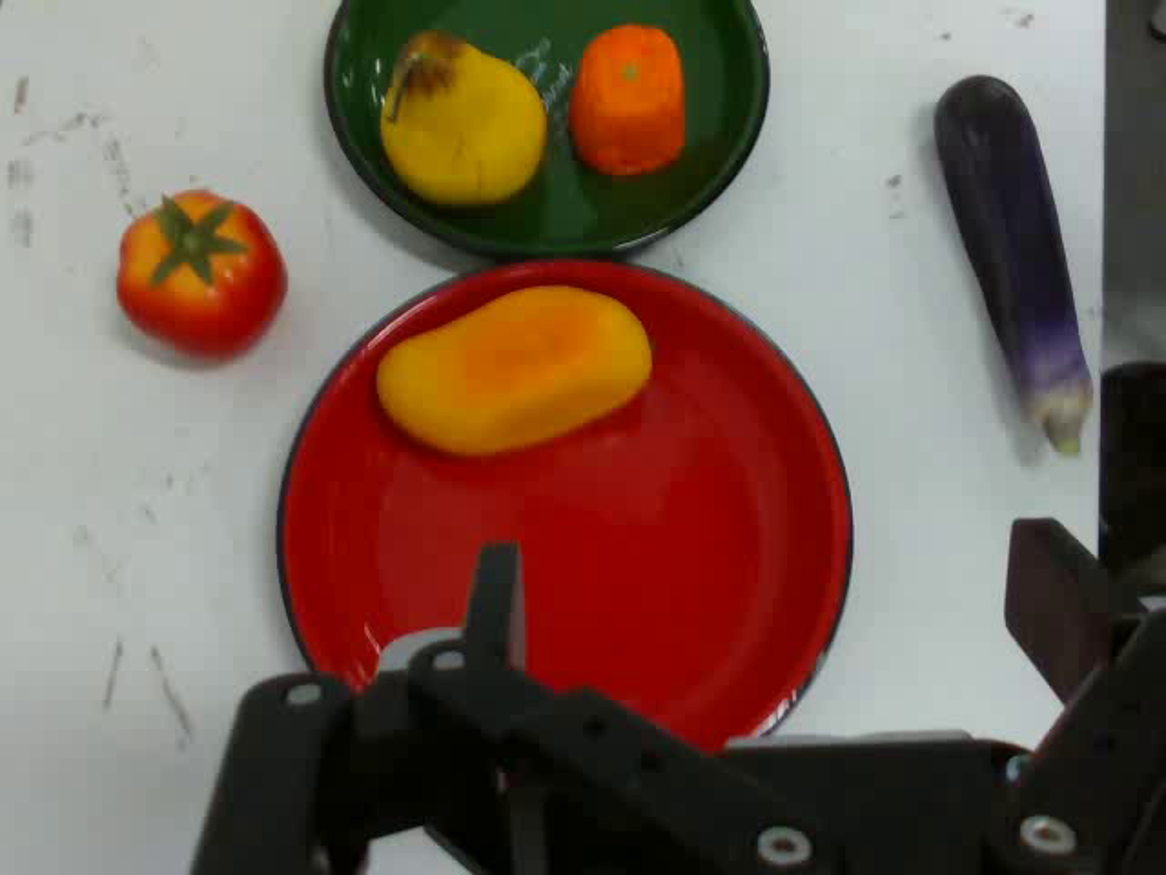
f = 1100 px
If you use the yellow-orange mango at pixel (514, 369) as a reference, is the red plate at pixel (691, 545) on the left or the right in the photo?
right
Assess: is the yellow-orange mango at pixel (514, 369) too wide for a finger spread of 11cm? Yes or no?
no
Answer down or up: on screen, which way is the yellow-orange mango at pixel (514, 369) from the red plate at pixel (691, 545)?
up
